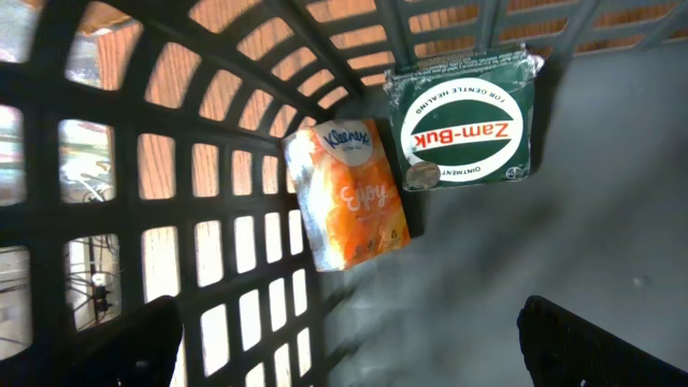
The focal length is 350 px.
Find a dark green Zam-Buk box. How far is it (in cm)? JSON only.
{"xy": [462, 96], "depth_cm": 15.5}
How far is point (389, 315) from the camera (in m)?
0.214
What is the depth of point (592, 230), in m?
0.183
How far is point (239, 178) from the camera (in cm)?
15.8
